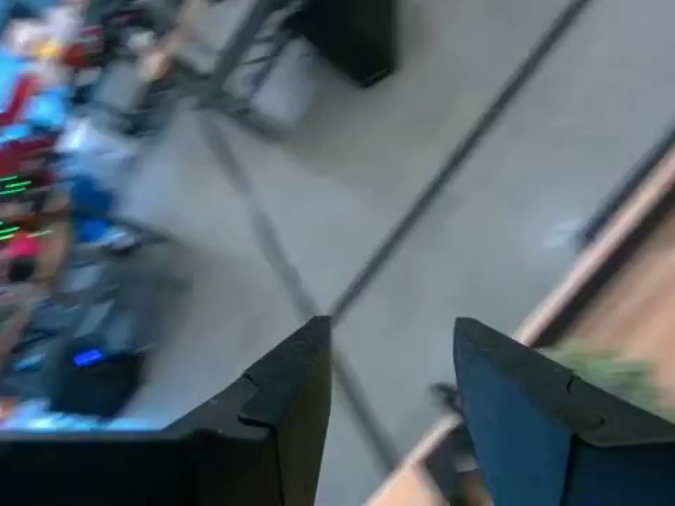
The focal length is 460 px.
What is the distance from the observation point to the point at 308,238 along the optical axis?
236.8 cm

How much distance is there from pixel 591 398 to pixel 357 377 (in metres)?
1.793

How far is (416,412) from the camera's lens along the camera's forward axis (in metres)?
1.546

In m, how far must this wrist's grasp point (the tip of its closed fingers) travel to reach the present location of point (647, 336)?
0.435

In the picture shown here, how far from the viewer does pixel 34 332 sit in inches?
121.22

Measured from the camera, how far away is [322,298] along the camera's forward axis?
2130 millimetres

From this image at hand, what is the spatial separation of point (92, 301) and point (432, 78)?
2.604m

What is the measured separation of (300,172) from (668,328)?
2364 mm

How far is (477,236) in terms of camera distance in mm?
1614

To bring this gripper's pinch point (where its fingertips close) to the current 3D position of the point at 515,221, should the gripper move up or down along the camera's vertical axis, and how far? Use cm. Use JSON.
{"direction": "up", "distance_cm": 12.7}

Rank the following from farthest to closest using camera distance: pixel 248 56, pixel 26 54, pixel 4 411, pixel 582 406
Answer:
pixel 26 54 → pixel 4 411 → pixel 248 56 → pixel 582 406

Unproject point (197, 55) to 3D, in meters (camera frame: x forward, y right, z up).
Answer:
(2.791, -0.847, 1.198)

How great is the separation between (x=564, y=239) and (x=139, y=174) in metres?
4.631

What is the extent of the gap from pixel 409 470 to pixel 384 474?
1127mm

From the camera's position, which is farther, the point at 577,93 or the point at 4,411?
the point at 4,411

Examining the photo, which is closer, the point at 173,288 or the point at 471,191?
the point at 471,191

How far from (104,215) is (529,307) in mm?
3012

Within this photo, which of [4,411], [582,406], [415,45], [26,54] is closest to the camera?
[582,406]

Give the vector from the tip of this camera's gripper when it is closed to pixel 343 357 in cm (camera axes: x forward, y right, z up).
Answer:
(178.4, 1.4, -41.6)

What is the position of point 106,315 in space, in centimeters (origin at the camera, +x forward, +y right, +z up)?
(335.3, -168.2, -45.7)

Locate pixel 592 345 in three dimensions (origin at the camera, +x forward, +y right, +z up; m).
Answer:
(0.462, 0.266, -0.096)

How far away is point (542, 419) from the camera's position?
0.214ft

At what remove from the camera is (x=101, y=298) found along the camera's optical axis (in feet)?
10.438

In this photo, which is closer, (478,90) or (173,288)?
(478,90)

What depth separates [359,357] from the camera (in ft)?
6.009

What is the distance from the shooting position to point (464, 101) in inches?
74.57

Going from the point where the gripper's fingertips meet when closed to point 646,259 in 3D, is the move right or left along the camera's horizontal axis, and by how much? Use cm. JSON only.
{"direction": "right", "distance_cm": 30.2}
